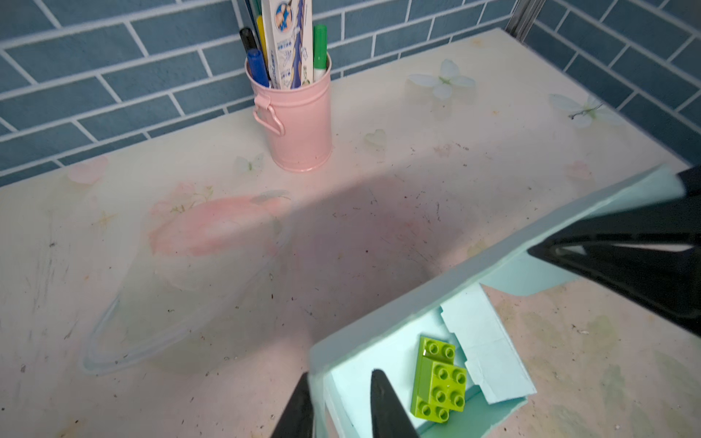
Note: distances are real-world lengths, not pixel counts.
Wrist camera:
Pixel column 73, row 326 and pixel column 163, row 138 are 270 mm apart.
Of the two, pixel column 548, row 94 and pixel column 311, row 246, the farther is pixel column 548, row 94.
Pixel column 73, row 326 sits 272 mm from the camera.
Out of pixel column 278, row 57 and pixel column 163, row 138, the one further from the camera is pixel column 163, row 138.
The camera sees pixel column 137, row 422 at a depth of 234 mm.
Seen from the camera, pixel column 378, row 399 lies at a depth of 77 mm.
